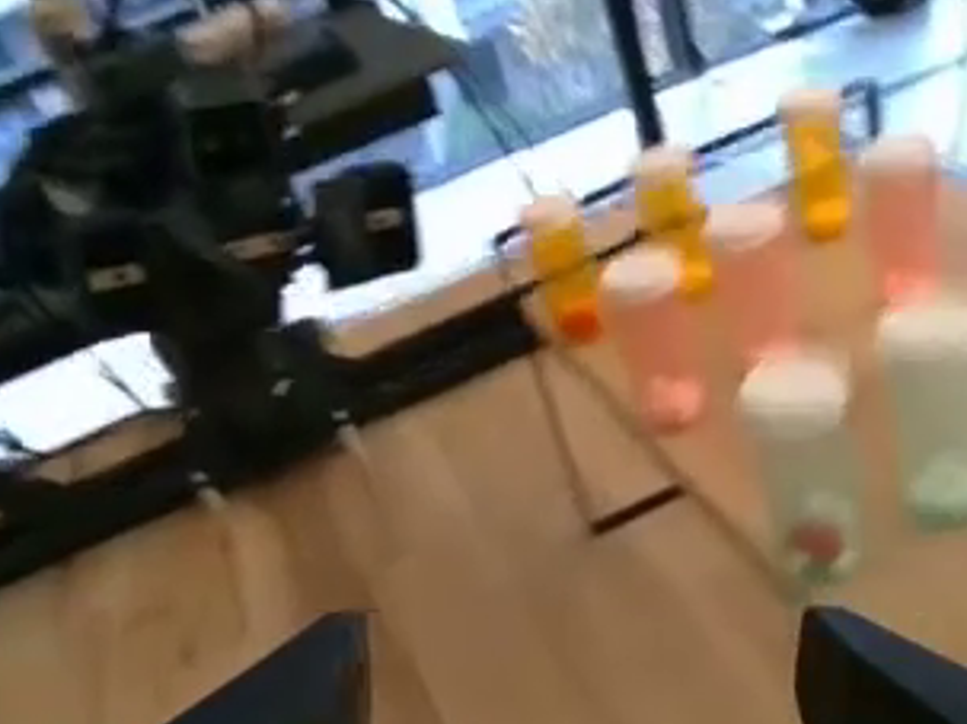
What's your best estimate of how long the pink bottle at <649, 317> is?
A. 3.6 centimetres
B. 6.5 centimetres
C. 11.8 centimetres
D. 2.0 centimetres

B

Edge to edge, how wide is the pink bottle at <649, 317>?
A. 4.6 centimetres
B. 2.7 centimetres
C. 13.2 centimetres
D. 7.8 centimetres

B

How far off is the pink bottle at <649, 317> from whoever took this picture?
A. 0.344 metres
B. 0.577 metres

A

